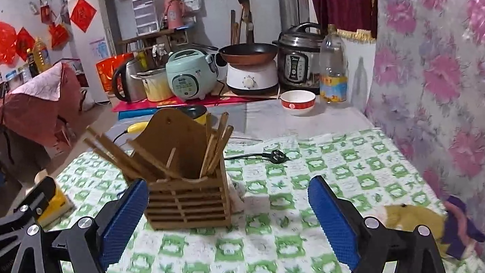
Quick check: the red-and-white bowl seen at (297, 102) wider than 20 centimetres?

no

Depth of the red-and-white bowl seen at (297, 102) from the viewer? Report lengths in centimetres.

65 centimetres

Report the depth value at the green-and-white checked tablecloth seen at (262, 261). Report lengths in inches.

10 inches

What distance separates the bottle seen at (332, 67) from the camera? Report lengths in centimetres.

64 centimetres

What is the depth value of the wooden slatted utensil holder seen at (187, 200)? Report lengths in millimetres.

288 millimetres

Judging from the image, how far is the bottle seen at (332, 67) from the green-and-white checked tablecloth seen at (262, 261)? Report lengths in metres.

0.63 metres

